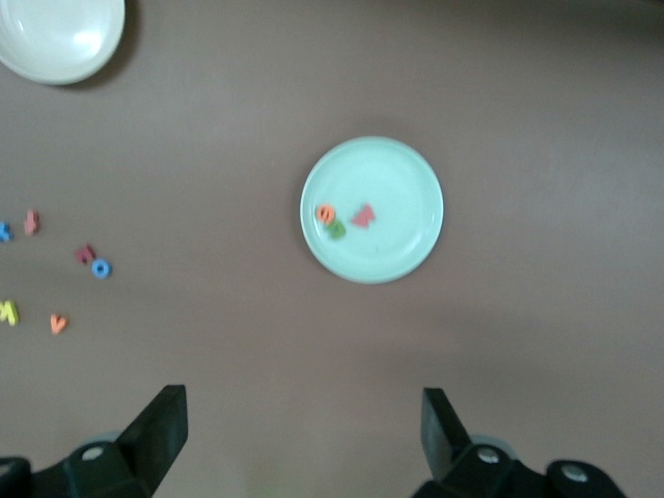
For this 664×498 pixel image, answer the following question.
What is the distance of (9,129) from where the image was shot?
1.868 ft

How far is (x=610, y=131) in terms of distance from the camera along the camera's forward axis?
1.843ft

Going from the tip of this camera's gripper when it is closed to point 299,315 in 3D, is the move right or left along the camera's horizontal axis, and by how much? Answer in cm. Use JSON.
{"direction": "left", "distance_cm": 4.2}

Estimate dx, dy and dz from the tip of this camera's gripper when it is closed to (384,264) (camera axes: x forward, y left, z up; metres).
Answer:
(0.420, -0.083, 0.040)

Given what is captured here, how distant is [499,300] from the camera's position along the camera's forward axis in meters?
0.598

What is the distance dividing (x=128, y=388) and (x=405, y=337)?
44.1 centimetres

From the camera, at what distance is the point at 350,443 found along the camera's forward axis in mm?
634

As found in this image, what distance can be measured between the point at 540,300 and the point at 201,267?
50.8 cm

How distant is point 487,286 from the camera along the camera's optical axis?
596mm

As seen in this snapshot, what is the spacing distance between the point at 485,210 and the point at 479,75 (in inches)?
7.37

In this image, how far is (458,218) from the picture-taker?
0.582 metres

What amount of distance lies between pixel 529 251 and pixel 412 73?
1.008 ft

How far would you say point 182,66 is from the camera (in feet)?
1.821

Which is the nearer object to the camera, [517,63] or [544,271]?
[517,63]

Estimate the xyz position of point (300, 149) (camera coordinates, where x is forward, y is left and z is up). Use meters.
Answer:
(0.571, 0.049, 0.143)

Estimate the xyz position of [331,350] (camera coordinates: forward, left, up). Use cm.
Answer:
(61.3, 0.5, -15.2)

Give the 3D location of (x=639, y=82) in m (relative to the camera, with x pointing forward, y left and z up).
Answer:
(0.552, -0.423, 0.233)

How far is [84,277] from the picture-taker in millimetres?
601

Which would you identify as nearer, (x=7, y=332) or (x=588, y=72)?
(x=588, y=72)

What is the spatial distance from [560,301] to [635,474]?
12.34 inches

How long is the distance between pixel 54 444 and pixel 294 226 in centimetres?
52.8

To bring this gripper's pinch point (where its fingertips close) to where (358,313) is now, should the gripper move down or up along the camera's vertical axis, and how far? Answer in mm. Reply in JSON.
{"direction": "down", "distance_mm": 35}

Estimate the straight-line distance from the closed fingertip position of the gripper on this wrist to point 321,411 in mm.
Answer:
501

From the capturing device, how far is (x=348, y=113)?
563 mm
